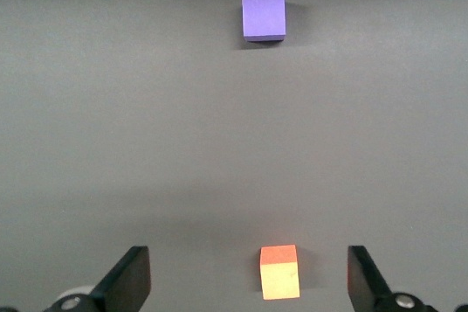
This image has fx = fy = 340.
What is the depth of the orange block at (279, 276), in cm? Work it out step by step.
Actual size ~ 8.4 cm
Endpoints: (277, 246), (281, 299)
Apparent size = sqrt((281 - 277)**2 + (299 - 246)**2) = 53 px
Distance = focal length * actual size / apparent size = 340 * 8.4 / 53 = 53.9 cm
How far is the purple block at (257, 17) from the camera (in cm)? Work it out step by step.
Actual size ~ 6.3 cm
Endpoints: (242, 17), (285, 17)
Apparent size = 285 - 242 = 43 px
Distance = focal length * actual size / apparent size = 340 * 6.3 / 43 = 49.8 cm
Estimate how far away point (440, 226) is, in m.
0.581
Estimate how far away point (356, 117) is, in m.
0.558
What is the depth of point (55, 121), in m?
0.574
